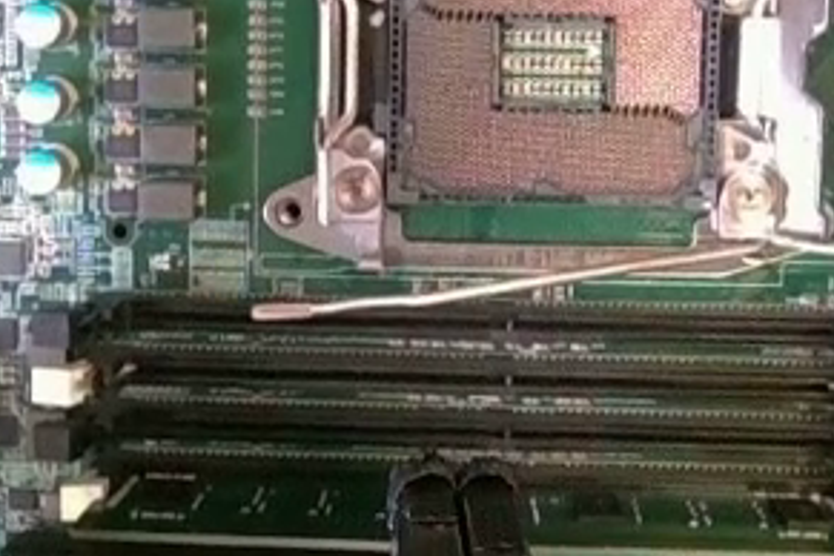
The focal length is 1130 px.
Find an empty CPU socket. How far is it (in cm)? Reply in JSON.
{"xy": [554, 61], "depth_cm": 20.4}
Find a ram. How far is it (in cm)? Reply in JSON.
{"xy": [663, 505], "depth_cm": 20.2}
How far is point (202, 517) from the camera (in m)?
0.189
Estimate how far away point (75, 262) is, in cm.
21.3
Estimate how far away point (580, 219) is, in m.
0.205
